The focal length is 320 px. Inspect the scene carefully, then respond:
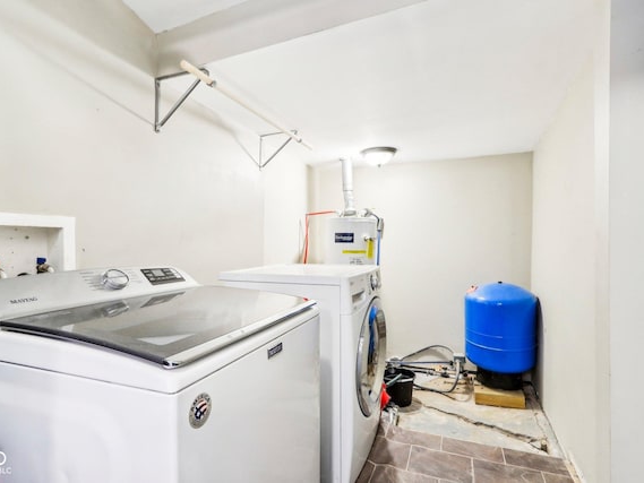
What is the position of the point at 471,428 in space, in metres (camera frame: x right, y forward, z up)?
(1.01, 2.15, -1.26)

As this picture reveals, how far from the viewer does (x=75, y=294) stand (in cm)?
94

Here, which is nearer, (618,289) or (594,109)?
(618,289)

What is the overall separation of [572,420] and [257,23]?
245 centimetres

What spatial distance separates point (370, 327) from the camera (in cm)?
179

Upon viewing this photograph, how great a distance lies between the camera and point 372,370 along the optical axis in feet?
6.07

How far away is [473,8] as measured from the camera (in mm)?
1197

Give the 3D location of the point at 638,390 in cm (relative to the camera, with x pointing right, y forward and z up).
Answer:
(105, 106, -50)

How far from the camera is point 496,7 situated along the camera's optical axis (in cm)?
119

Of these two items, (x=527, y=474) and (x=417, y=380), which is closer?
(x=527, y=474)

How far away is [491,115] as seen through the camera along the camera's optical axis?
2.14 m

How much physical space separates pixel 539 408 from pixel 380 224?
1830mm

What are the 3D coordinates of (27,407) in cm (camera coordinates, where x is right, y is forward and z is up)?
(-60, 65, -34)

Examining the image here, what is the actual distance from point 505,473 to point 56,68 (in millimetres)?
2733

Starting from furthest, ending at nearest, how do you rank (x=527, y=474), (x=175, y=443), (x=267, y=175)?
(x=267, y=175) > (x=527, y=474) > (x=175, y=443)

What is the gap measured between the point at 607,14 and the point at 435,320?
2.64 meters

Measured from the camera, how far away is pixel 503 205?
299 cm

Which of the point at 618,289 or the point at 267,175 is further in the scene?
the point at 267,175

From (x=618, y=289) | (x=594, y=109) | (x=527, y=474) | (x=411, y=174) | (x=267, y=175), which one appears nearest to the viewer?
(x=618, y=289)

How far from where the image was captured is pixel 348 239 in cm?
274

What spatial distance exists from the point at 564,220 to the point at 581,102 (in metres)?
0.65

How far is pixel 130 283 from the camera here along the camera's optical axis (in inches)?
44.0

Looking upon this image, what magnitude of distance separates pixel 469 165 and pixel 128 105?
9.39 ft
